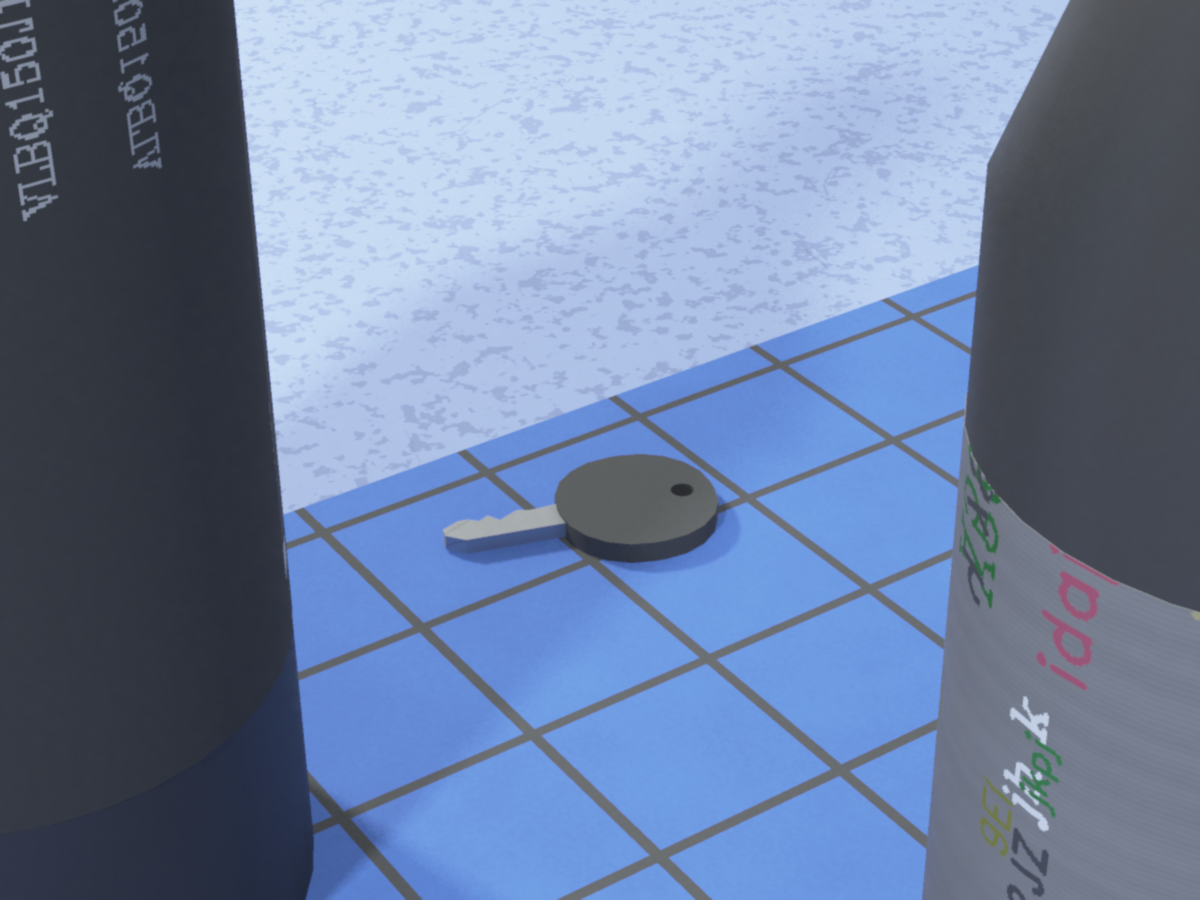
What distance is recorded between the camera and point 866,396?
43.7 cm

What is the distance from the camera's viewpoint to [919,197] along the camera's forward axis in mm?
510

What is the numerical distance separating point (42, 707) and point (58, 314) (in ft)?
0.163

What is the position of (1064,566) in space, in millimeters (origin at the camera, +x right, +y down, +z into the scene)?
(38, 10, 193)

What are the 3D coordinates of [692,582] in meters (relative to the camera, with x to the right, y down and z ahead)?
(0.015, 0.022, 0.387)

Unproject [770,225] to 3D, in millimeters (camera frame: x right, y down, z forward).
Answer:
(36, -47, 499)

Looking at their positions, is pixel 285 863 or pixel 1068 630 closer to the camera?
pixel 1068 630

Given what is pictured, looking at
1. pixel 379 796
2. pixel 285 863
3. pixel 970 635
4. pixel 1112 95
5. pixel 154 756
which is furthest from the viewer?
pixel 379 796

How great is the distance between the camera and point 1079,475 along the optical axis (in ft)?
0.618

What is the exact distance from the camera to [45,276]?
244 mm

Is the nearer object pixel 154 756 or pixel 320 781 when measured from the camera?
pixel 154 756

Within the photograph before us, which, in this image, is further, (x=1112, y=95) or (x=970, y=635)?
(x=970, y=635)

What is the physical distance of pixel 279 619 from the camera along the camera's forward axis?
30.0 centimetres

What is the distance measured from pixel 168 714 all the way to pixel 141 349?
0.049 metres

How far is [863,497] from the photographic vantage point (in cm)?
40.8

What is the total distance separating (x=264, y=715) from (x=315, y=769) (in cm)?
5.1

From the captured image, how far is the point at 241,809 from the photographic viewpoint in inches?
11.76

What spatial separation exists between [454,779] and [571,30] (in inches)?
11.37

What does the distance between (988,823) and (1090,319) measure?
55mm

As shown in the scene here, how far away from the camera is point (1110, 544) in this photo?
0.618ft

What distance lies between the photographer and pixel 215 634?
28.3cm

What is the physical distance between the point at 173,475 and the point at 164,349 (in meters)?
0.016

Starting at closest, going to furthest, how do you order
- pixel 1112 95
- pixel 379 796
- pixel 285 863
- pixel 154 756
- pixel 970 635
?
pixel 1112 95
pixel 970 635
pixel 154 756
pixel 285 863
pixel 379 796
